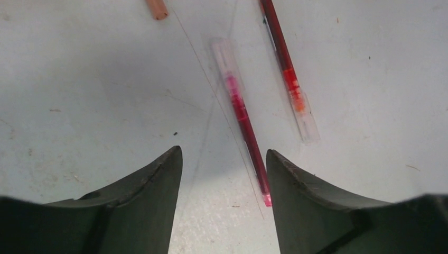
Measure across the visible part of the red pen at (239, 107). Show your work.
Physical size ≈ 14.6 cm
Edge pixels: (219, 38), (269, 206)
Size in the image = √((269 − 219)² + (206 − 38)²) = 175 px
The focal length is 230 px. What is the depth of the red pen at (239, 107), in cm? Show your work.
Depth = focal length × physical size ÷ size in the image = 230 × 14.6 ÷ 175 = 19.2 cm
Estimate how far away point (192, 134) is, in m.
0.188
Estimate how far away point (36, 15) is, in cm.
17.4
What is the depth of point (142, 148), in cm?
18.4
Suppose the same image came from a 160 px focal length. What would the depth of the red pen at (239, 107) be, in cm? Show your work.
Depth = focal length × physical size ÷ size in the image = 160 × 14.6 ÷ 175 = 13.3 cm
